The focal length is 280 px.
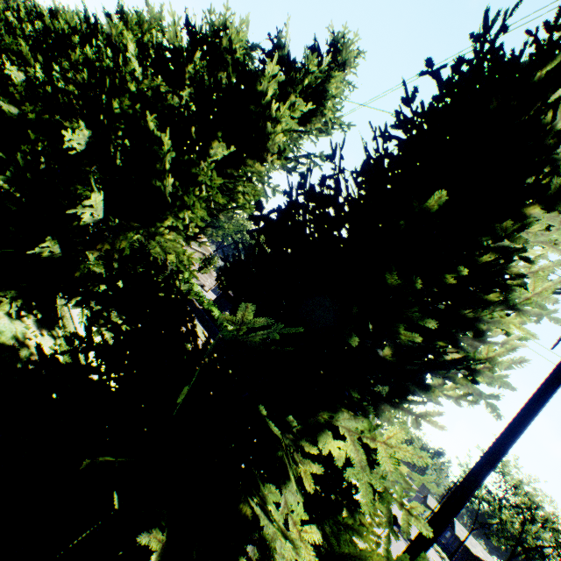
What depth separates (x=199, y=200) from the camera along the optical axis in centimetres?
663

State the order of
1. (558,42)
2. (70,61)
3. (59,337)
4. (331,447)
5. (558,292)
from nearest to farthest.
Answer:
(331,447) < (558,292) < (558,42) < (59,337) < (70,61)

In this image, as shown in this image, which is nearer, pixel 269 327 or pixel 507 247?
pixel 269 327

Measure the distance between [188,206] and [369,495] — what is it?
20.4ft

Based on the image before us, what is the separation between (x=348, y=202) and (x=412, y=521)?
4291 millimetres

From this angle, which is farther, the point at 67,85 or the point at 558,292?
the point at 67,85

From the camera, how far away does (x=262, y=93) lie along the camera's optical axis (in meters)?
6.38

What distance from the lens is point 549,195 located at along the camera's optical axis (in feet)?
10.6

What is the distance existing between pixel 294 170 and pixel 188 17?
24.9 ft

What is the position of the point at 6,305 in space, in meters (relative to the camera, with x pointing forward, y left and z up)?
(5.05, 4.93, -0.45)

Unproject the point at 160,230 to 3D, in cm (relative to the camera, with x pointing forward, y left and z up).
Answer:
(649, 277, 117)

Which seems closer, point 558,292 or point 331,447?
point 331,447

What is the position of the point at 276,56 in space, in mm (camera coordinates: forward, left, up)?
(5906, 83, 4716)

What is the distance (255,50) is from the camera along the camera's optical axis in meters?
11.6

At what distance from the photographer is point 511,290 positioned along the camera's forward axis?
3.35 m

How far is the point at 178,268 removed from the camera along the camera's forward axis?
3172 mm

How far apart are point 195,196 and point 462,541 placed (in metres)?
82.2

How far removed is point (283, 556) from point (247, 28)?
15.3 metres

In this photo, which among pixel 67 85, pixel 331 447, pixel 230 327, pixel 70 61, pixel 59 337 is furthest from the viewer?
pixel 230 327

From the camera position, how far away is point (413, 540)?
437 centimetres

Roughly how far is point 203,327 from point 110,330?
74.2 feet

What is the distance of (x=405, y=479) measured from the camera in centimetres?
345

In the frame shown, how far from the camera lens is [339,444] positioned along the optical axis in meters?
2.72
